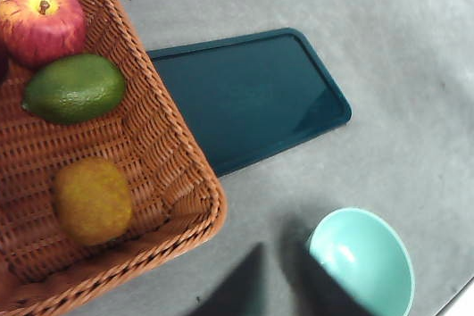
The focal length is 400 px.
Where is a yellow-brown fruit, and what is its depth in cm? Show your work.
Position in the image: (94, 200)
Edge pixels: (83, 159), (103, 242)
Span in the image = √((103 - 83)² + (242 - 159)²) = 85 px
Actual span ≈ 6.8 cm
Distance = focal length × actual span / span in the image = 400 × 6.8 / 85 = 32.0 cm
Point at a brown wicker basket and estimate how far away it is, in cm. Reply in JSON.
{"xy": [180, 160], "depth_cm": 36.3}
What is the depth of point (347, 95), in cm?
58.7
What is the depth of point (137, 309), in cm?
34.2
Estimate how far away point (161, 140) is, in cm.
37.3
